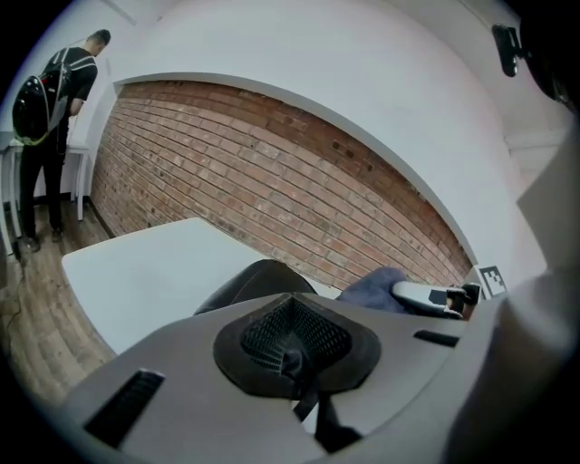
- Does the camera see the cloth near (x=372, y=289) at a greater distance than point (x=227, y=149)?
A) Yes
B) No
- B
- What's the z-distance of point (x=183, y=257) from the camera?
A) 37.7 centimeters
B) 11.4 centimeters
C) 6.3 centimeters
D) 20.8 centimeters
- A
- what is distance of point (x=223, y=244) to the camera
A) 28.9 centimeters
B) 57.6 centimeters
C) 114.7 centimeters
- B
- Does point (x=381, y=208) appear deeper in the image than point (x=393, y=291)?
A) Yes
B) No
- A
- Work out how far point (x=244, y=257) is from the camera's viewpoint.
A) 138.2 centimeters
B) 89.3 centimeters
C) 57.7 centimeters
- C
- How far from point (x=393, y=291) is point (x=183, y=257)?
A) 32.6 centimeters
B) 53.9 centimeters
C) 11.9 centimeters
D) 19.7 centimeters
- B
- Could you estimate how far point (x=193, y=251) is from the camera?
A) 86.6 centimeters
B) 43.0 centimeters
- B
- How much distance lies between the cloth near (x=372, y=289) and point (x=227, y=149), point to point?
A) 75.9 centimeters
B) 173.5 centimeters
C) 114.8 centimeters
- A
